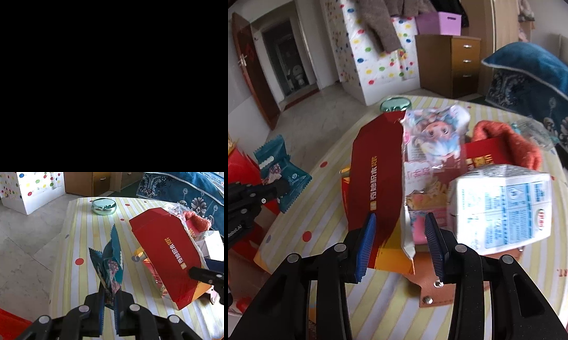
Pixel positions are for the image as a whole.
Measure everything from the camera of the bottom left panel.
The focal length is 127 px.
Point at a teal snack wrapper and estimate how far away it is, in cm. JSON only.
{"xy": [109, 267], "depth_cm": 10.3}
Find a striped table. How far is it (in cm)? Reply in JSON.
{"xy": [84, 230], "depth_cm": 27.4}
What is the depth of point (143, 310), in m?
0.075
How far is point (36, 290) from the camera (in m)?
0.606
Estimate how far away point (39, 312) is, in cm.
52.9
